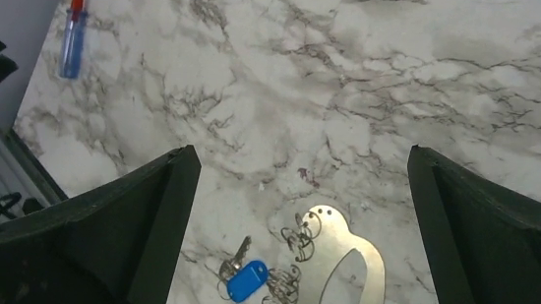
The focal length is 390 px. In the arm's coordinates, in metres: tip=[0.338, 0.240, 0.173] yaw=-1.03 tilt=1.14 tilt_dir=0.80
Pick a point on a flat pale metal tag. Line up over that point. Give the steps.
Flat pale metal tag: pixel (337, 281)
Going straight down, the gripper lands at: (416, 168)
Offset right in the image: about -0.069 m
Offset up in the image: about -0.086 m
Image right, in the arm's axes = (cos(yaw), sin(yaw)) = (cos(-1.03), sin(-1.03)) = (0.515, -0.857)
Image up, in the arm's axes = (-sin(yaw), cos(yaw)) = (0.857, 0.515)
Move = offset right * image right + offset up * image up = -0.069 * (0.515, -0.857) + (-0.086) * (0.857, 0.515) = (-0.109, 0.015) m
Goal = tip + move = (0.338, 0.240) + (-0.109, 0.015) = (0.229, 0.255) m
Length of the move = sqrt((-0.109)^2 + 0.015^2) = 0.110 m
Lined up to begin with (within 0.02 m)? 0.110 >= 0.02, so no
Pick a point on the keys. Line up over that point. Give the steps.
Keys: pixel (244, 275)
Going straight down, the gripper lands at: (416, 168)
Offset right in the image: about -0.160 m
Offset up in the image: about -0.090 m
Image right, in the arm's axes = (cos(yaw), sin(yaw)) = (cos(-1.03), sin(-1.03)) = (0.515, -0.857)
Image up, in the arm's axes = (-sin(yaw), cos(yaw)) = (0.857, 0.515)
Move = offset right * image right + offset up * image up = -0.160 * (0.515, -0.857) + (-0.090) * (0.857, 0.515) = (-0.160, 0.091) m
Goal = tip + move = (0.338, 0.240) + (-0.160, 0.091) = (0.178, 0.331) m
Length of the move = sqrt((-0.160)^2 + 0.091^2) = 0.184 m
Lined up to begin with (within 0.02 m)? 0.184 >= 0.02, so no
